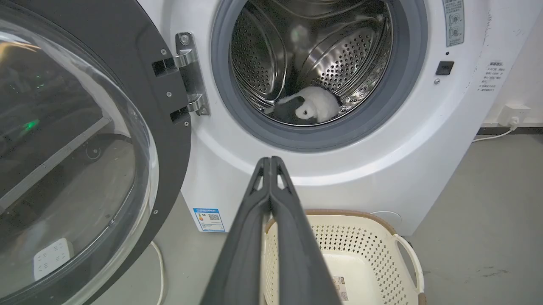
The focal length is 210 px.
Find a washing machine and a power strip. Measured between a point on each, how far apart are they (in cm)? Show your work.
Washing machine: pixel (146, 81), depth ≈ 28.1 cm
Power strip: pixel (55, 254), depth ≈ 27.2 cm
Difference across the image ≈ 27.0 cm
Depth difference = 28.1 - 27.2 = 0.9 cm
Straight-line distance = √(difference across the image² + depth difference²) = √(27.0² + 0.9²) = 27.0 cm
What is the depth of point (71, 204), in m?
0.275
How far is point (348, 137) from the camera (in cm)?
41.8
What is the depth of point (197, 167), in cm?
47.2
